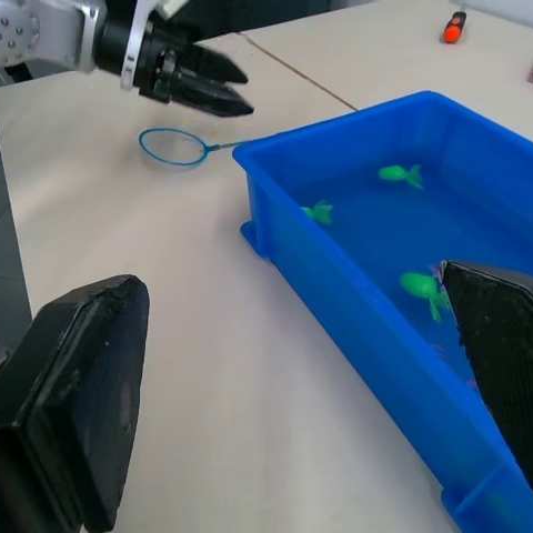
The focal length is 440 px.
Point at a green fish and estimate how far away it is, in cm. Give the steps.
Pixel: (394, 172)
Edge pixels: (382, 178), (421, 177)
Size in the image = √((421 − 382)² + (178 − 177)²) = 39 px
Physical size ≈ 3.4 cm
Distance from the camera = focal length × physical size / size in the image = 440 × 3.4 / 39 = 38.4 cm
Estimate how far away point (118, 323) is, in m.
0.074
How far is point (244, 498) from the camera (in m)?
0.223
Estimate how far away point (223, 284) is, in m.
0.326
